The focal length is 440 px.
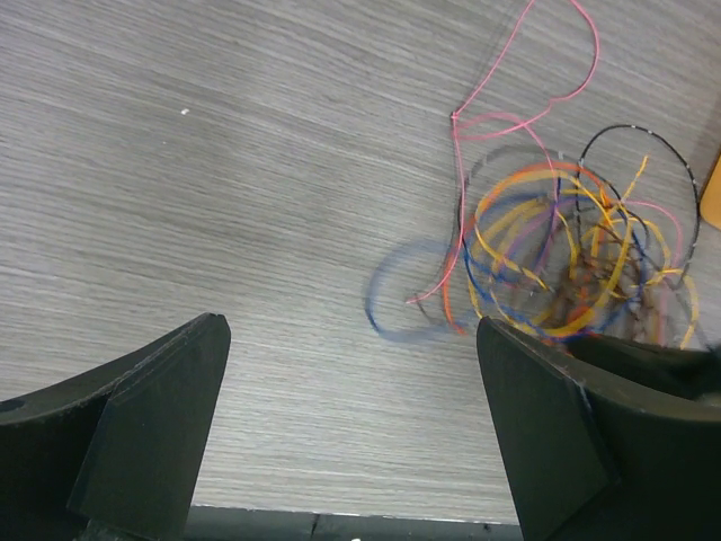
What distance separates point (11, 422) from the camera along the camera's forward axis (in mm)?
59

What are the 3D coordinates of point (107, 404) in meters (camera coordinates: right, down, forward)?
(-0.045, 0.023, 0.078)

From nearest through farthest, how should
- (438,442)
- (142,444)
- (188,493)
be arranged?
(142,444) → (188,493) → (438,442)

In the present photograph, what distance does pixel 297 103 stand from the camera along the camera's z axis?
23.6cm

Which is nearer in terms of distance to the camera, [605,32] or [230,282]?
[230,282]

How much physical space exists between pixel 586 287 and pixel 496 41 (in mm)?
175

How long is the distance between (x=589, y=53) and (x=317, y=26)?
0.18m

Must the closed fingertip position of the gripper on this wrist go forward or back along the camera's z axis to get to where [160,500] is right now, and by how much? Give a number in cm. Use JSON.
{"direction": "back", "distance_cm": 5.1}

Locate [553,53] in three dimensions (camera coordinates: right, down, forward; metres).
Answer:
(0.119, -0.136, 0.272)

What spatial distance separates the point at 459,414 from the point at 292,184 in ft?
0.61

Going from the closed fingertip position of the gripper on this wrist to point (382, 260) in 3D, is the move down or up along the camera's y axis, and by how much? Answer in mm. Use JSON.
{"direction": "up", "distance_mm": 25}

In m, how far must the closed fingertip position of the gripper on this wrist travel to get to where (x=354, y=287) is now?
0.11

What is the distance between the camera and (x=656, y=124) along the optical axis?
11.92 inches

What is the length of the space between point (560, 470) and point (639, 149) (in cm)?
29.0

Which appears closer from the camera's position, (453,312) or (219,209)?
(219,209)

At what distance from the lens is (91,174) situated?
215mm

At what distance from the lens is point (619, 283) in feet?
1.04

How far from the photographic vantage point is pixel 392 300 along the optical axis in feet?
0.89

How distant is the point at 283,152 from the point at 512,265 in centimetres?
16.2

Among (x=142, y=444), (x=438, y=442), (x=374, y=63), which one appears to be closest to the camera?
(x=142, y=444)

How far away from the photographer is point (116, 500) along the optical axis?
8.1 cm

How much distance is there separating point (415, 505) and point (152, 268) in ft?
0.76

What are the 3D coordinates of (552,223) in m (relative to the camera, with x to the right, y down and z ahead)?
(0.127, -0.033, 0.293)

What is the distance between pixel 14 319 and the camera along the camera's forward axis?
0.712 feet

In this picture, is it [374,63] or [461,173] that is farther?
[461,173]

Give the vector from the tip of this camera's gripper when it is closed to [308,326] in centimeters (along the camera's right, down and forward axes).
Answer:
(-2.8, 1.3, 11.0)

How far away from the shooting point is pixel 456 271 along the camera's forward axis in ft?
0.92
